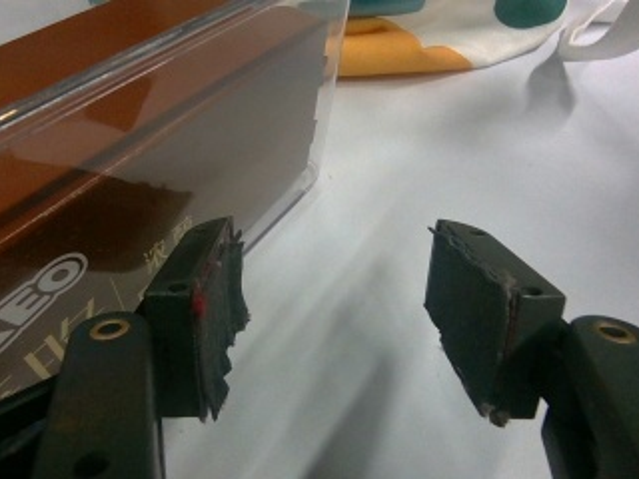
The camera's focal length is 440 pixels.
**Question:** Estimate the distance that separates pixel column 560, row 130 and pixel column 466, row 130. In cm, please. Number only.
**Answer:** 4.7

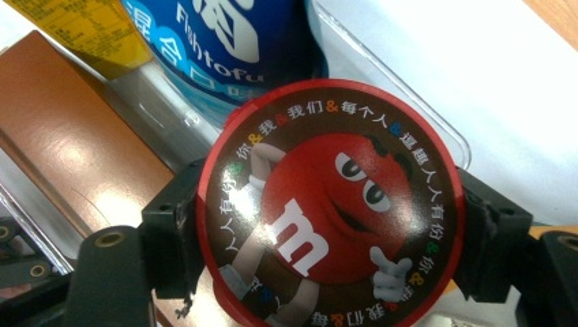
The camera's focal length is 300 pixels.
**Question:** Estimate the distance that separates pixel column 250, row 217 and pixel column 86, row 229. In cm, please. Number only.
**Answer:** 9.7

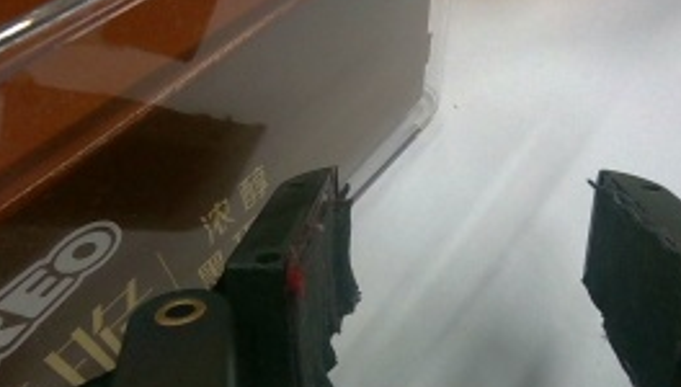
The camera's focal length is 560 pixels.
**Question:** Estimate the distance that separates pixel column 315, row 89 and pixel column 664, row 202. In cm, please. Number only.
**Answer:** 6.5

